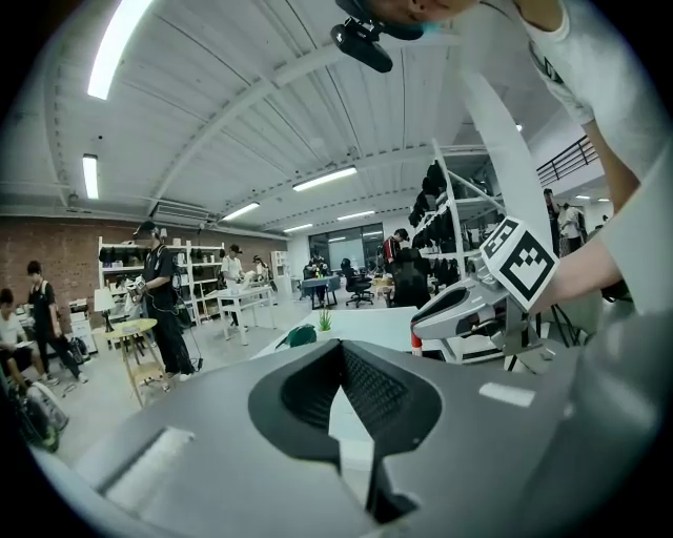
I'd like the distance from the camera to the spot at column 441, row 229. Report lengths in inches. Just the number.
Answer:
46
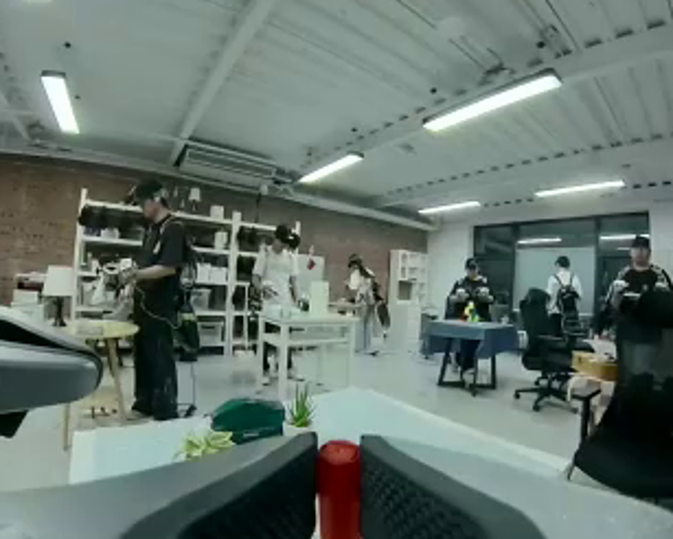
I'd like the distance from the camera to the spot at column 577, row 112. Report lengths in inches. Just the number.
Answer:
102
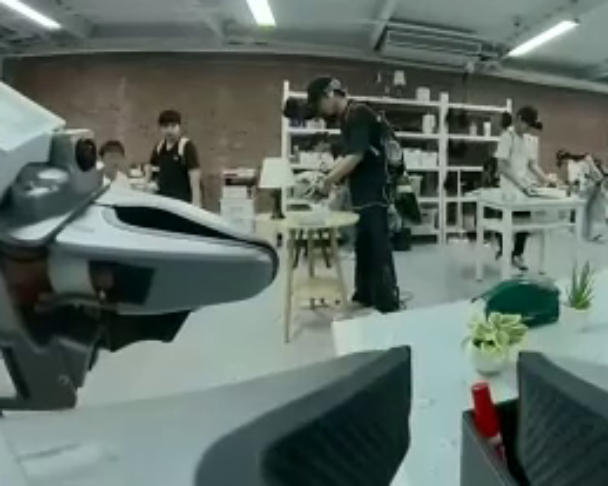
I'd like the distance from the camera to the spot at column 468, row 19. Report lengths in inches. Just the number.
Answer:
130
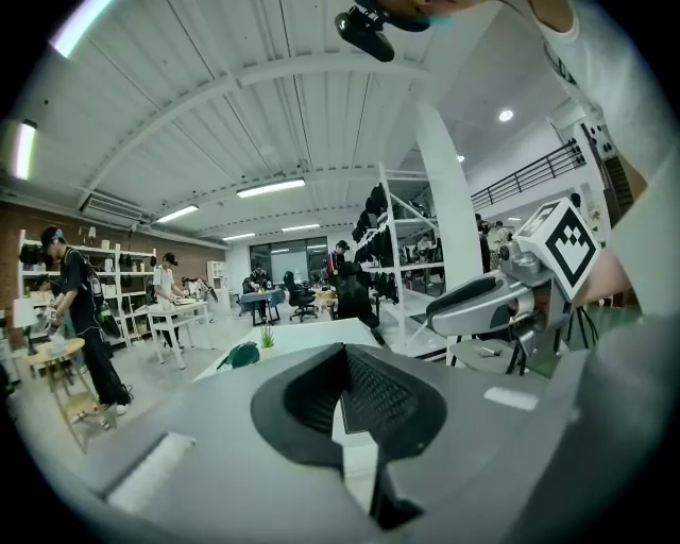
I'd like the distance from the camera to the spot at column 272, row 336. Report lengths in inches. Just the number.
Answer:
29
